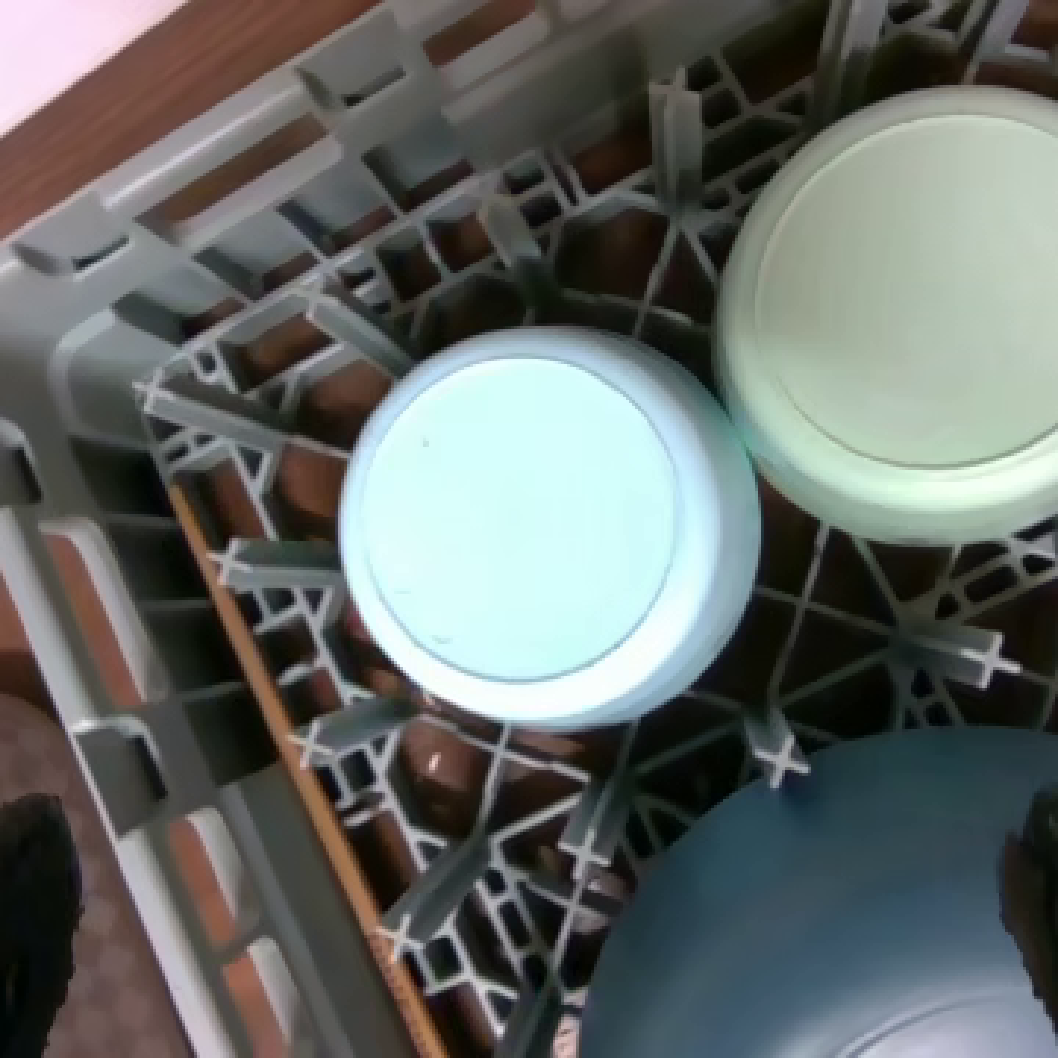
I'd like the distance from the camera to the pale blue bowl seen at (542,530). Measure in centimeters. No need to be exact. Approximately 23 centimeters.
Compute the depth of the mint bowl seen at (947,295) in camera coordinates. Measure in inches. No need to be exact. Approximately 8 inches.
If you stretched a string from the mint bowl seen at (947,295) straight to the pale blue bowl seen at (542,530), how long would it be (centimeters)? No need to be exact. Approximately 11 centimeters.
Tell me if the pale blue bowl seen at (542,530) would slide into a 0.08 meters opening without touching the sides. No.
